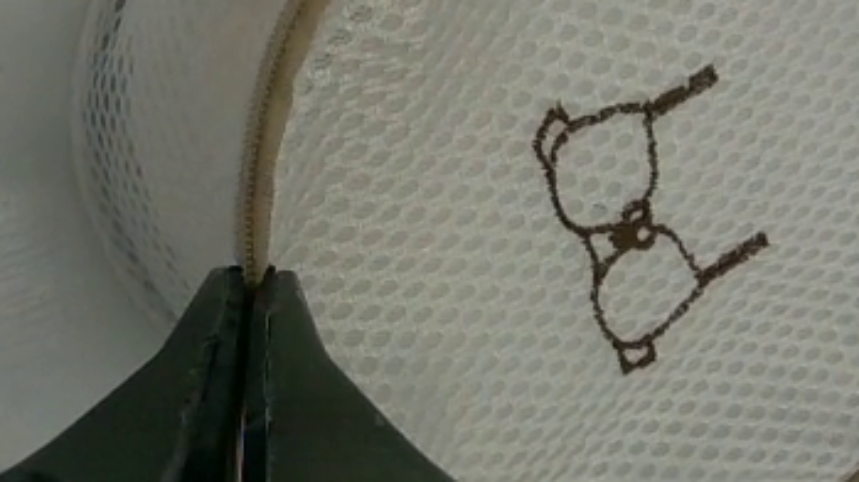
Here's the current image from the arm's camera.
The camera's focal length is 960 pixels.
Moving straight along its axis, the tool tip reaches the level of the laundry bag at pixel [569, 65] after 32 mm.
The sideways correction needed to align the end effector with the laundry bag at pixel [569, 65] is 50 mm to the right.
